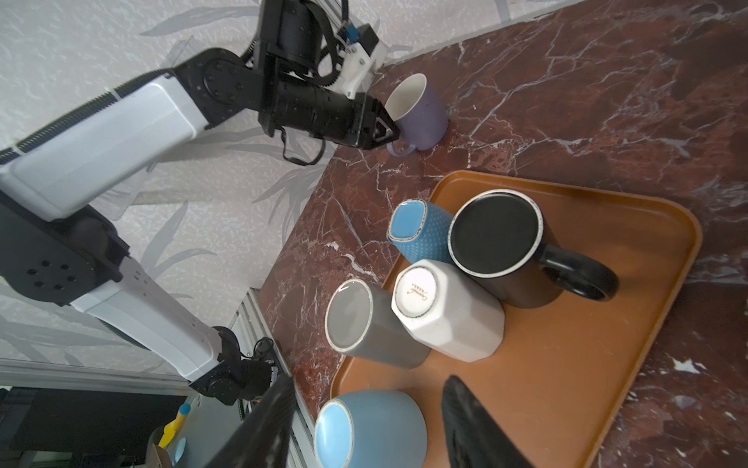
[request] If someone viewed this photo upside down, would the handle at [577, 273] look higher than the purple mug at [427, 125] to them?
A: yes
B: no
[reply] A
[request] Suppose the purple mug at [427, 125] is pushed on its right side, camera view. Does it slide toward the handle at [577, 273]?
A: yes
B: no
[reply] B
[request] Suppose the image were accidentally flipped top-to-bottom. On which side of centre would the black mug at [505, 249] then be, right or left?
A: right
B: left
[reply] A
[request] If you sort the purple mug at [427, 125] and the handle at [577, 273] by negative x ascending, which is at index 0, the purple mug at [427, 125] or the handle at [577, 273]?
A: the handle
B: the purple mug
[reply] A
